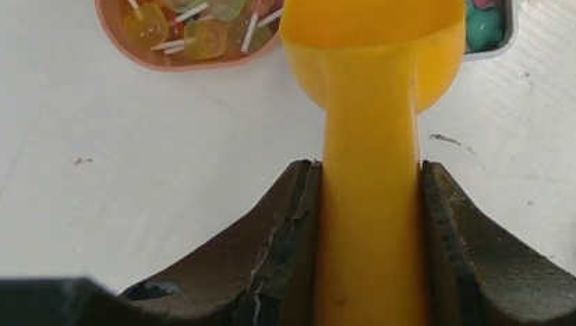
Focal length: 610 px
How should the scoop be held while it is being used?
Firmly by its handle, kept steady.

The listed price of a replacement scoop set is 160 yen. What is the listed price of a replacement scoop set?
The listed price is 160 yen.

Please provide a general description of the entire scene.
A gripper with dark, worn jaws holds a yellow-orange plastic scoop above a white surface bearing a few dark marks. At the upper left is a container of translucent, colorful pieces with white sticks that resemble lollipops. At the upper right, part of another container holding teal and pink items is visible.

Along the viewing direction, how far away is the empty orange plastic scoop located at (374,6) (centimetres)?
Close to 14.9 cm.

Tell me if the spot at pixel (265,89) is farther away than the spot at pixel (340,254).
yep

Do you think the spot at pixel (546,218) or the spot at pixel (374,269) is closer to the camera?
Pretty sure it's the spot at pixel (374,269).

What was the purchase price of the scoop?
The photo does not show what the scoop cost.

